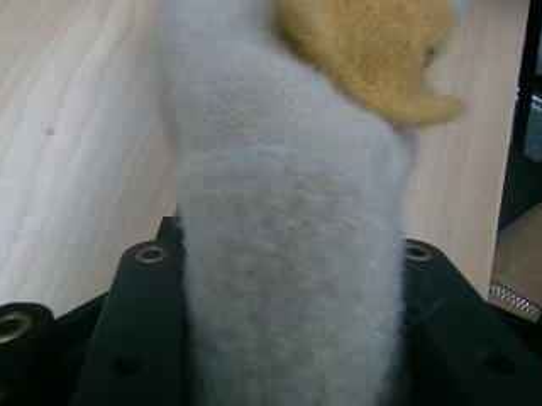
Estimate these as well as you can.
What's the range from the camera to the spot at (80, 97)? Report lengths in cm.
17.7 centimetres

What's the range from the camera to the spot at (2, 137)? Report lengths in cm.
16.2 centimetres

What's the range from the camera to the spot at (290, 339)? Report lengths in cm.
6.2 centimetres

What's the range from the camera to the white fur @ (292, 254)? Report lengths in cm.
6.5 centimetres

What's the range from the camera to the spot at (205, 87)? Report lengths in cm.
7.8 centimetres

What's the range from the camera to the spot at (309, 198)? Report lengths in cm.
6.8 centimetres

